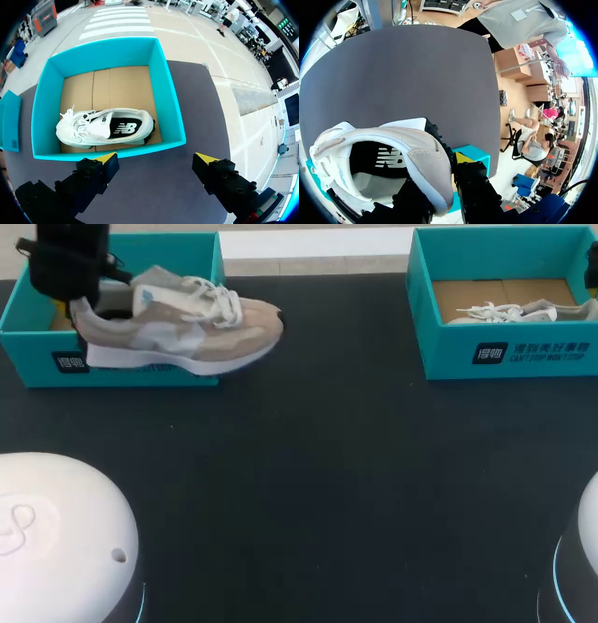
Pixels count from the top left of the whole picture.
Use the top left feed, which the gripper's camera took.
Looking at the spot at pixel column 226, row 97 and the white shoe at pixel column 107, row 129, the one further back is the spot at pixel column 226, row 97.
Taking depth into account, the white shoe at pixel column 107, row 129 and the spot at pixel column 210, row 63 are 2.1 meters apart.
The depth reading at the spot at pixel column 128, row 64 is 0.4 meters.
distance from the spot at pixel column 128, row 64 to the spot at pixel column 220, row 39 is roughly 3.6 meters
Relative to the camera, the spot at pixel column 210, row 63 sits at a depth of 1.6 meters.
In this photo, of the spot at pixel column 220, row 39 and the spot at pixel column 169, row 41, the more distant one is the spot at pixel column 220, row 39.
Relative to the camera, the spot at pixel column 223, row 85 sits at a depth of 1.5 meters.
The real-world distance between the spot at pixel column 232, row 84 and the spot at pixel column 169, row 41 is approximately 1.5 meters.
